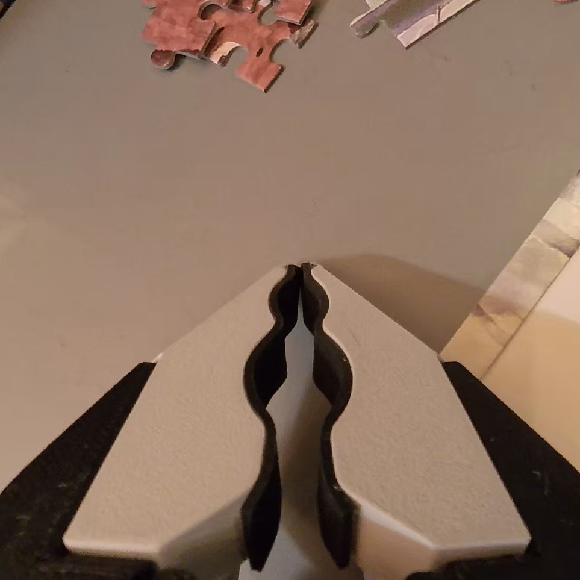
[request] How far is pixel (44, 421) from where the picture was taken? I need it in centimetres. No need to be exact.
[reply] Pixel (44, 421) appears at a camera distance of 16 cm.
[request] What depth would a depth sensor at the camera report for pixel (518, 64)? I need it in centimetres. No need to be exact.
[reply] The z-distance from the camera to pixel (518, 64) is 16 cm.
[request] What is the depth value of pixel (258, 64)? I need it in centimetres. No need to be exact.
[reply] Pixel (258, 64) has a depth from the camera of 18 cm.
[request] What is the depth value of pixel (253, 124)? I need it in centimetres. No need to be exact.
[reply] The photo places pixel (253, 124) at a depth of 17 cm.
